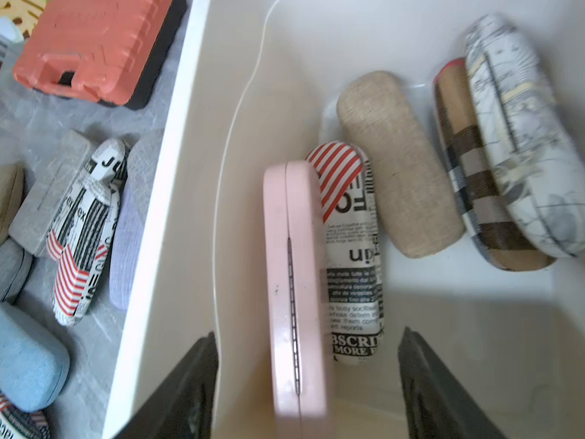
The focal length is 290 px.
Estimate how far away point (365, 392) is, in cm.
23.2
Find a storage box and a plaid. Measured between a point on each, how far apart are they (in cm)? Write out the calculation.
Storage box: at (578, 349), depth ≈ 17.9 cm
Plaid: at (500, 241), depth ≈ 18.6 cm
Offset in the image plane ≈ 7.5 cm
Depth offset = 18.6 - 17.9 = 0.7 cm
Distance = √(offset in the image plane² + depth offset²) = √(7.5² + 0.7²) = 7.5 cm
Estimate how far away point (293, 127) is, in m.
0.243
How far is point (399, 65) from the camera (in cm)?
26.7
